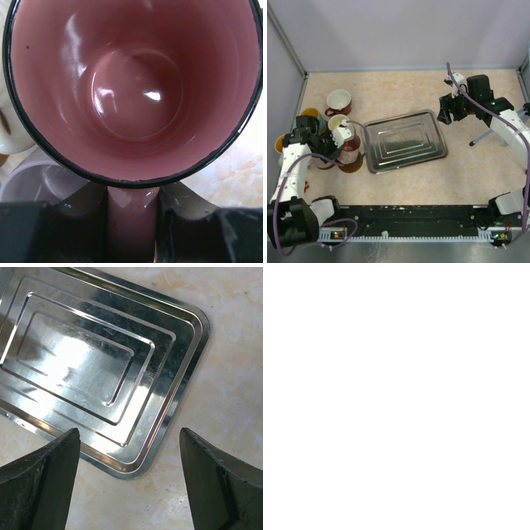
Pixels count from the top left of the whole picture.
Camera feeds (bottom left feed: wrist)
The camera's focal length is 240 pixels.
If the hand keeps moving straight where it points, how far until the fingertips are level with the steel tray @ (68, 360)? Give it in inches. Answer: 7.8
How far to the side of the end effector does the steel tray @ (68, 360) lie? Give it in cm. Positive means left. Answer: 9.8
